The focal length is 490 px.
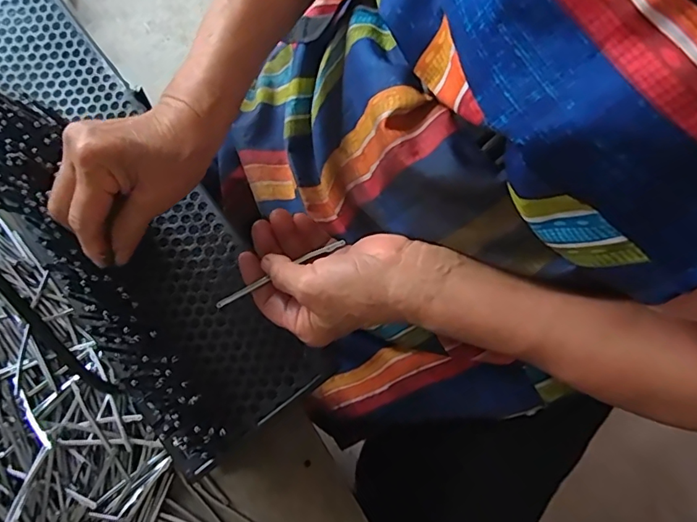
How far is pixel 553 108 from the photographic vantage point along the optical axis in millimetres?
186

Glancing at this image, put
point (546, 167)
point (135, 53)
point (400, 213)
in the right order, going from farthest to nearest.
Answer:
point (135, 53) → point (400, 213) → point (546, 167)

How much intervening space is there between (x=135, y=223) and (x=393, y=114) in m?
0.180

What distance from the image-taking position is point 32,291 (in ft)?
1.457

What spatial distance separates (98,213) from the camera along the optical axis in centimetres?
28.9

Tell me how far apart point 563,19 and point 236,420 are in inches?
12.95

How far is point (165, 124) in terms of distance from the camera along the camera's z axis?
30.9cm

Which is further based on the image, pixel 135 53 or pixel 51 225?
pixel 135 53

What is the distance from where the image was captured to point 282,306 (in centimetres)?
35.1

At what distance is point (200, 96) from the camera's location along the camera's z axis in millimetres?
319

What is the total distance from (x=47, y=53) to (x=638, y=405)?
1.783 ft

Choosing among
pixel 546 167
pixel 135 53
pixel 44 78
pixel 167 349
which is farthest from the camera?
pixel 135 53

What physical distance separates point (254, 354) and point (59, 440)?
0.197 metres

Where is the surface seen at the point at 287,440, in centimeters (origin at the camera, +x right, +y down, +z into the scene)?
(-5.7, 16.5, 44.4)

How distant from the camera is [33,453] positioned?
0.409 meters

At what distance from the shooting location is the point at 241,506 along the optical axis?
0.430m

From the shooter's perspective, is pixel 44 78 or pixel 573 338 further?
pixel 44 78

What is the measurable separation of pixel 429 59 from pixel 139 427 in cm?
38.5

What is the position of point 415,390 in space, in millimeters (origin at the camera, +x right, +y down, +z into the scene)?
(64, 126, 484)

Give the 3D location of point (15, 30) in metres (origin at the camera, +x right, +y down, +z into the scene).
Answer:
(-0.315, -0.218, 0.435)

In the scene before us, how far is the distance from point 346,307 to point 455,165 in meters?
0.107

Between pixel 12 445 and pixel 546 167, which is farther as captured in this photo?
pixel 12 445

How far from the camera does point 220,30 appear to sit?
1.067ft
